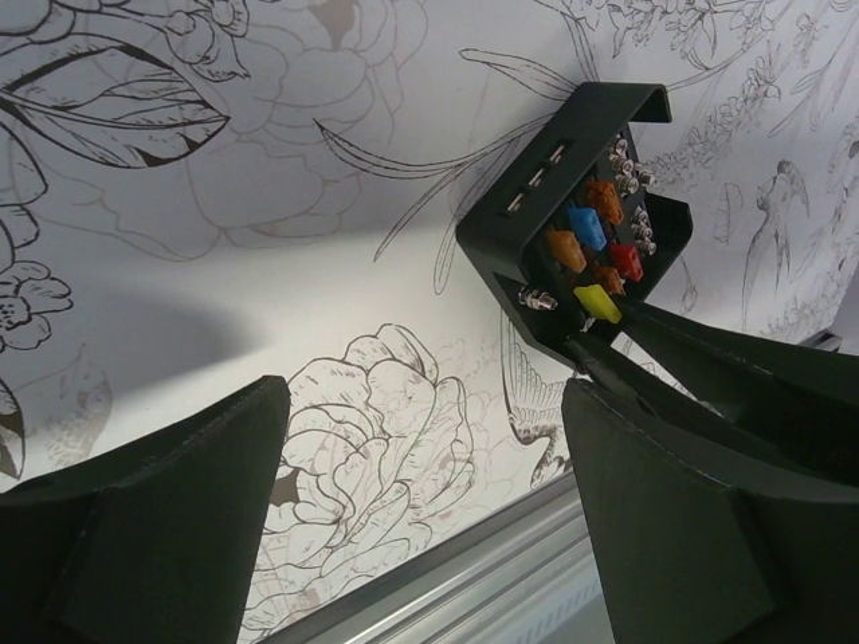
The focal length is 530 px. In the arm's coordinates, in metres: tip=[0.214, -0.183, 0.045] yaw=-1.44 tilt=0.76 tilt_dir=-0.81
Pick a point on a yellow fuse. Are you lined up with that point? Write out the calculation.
Yellow fuse: pixel (595, 298)
Going straight down, the gripper lands at: (336, 333)
Gap right in the picture ≈ 0.099 m
Gap up in the picture ≈ -0.002 m
Picture right, in the arm's axes = (cos(yaw), sin(yaw)) = (cos(-1.44), sin(-1.44)) = (0.130, -0.991)
Picture up, in the arm's axes = (-sin(yaw), cos(yaw)) = (0.991, 0.130)
Move = gap right * picture right + gap up * picture up = 0.099 * (0.130, -0.991) + (-0.002) * (0.991, 0.130) = (0.011, -0.098) m
Goal = tip + move = (0.214, -0.183) + (0.011, -0.098) = (0.225, -0.281) m
Length of the move = sqrt(0.011^2 + (-0.098)^2) = 0.099 m
Lined up (within 0.02 m)? 0.099 >= 0.02, so no
